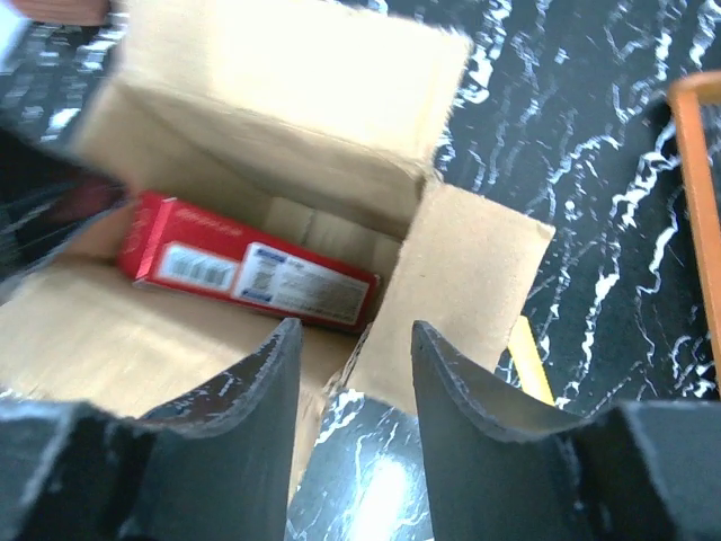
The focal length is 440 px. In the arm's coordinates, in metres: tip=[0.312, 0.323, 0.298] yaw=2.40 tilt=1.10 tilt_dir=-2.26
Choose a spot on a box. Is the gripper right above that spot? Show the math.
Box: pixel (231, 109)
Spot straight below the gripper: (371, 341)
Error right in the image ≈ -0.063 m
Error up in the image ≈ 0.107 m
Image right, in the arm's axes = (cos(yaw), sin(yaw)) = (cos(2.40), sin(2.40)) = (-0.737, 0.675)
Image up, in the arm's axes = (-sin(yaw), cos(yaw)) = (-0.675, -0.737)
Move = error right × image right + error up × image up = -0.063 × (-0.737, 0.675) + 0.107 × (-0.675, -0.737) = (-0.026, -0.121) m
Target = tip + move = (0.312, 0.323) + (-0.026, -0.121) = (0.286, 0.202) m
Distance to move = √((-0.026)² + (-0.121)²) = 0.124 m
Lined up (within 0.02 m)? 0.124 ≥ 0.02, so no
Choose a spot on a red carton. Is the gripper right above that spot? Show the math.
Red carton: pixel (181, 247)
Spot straight below the gripper: (371, 341)
Error right in the image ≈ -0.107 m
Error up in the image ≈ 0.056 m
Image right, in the arm's axes = (cos(yaw), sin(yaw)) = (cos(2.40), sin(2.40)) = (-0.737, 0.675)
Image up, in the arm's axes = (-sin(yaw), cos(yaw)) = (-0.675, -0.737)
Move = error right × image right + error up × image up = -0.107 × (-0.737, 0.675) + 0.056 × (-0.675, -0.737) = (0.041, -0.113) m
Target = tip + move = (0.312, 0.323) + (0.041, -0.113) = (0.353, 0.210) m
Distance to move = √(0.041² + (-0.113)²) = 0.120 m
Lined up (within 0.02 m)? 0.120 ≥ 0.02, so no
